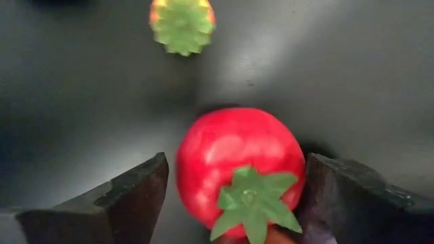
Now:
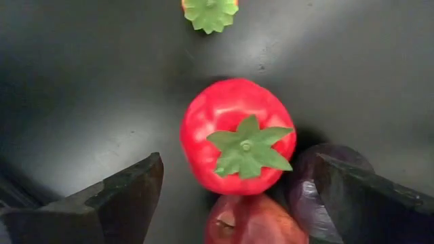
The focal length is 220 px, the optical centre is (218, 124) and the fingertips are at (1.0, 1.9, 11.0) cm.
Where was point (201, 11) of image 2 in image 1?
[173, 33]
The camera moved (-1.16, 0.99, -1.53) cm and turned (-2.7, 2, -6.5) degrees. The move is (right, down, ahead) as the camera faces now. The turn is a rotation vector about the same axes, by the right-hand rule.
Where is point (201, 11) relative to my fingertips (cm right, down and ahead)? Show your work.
Same point in image 1: (173, 33)
Lens distortion: small
Corrected for the turn = (173, 33) rotated by (2.7, -2, 6.5) degrees = (175, 15)
Shift in x = 175 - 201 = -26 px
Pixels from centre = 175 - 218 = -43 px
Depth = (focal length * move right - pixels from centre * move ahead) / shift = (220 * (-1.16) - (-43) * (-1.53)) / (-26) = (-255.2 - 65.79) / (-26) = -320.99 / (-26) = 12.3 cm
Right of the camera = (x - centre x) * depth / focal length = (201 - 218) * 12.3 / 220 = -1.0 cm
Down from the camera = (y - centre y) * depth / focal length = (11 - 124) * 12.3 / 220 = -6.3 cm
Offset = (right, down, depth) - fingertips = (-1.0, -6.3, 12.3) - (1.0, 1.9, 11.0) = (-2.0, -8.2, 1.3) cm
Between the fingers? no
